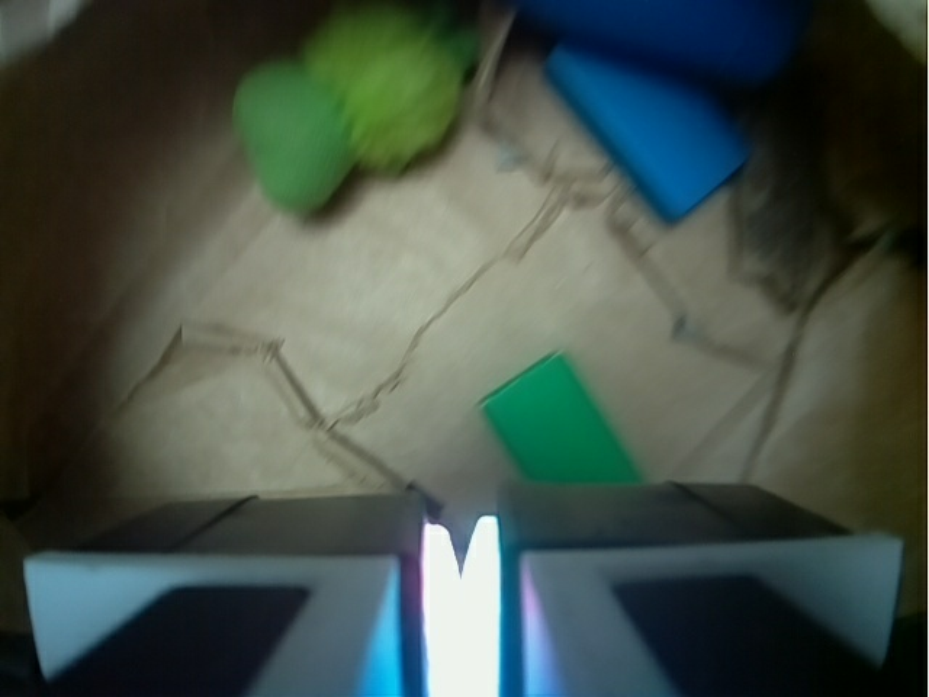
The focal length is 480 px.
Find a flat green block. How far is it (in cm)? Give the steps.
Pixel: (559, 424)
Edges: (518, 467), (601, 413)
Apparent size = √((601 - 518)² + (467 - 413)²) = 99 px
Physical size ≈ 3.0 cm
Distance from the camera = focal length · physical size / apparent size = 480 · 3.0 / 99 = 14.5 cm
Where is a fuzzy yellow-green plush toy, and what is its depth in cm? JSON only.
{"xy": [381, 70], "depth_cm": 12.5}
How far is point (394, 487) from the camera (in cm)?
15.8
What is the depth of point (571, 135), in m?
0.153
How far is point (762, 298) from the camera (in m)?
0.152
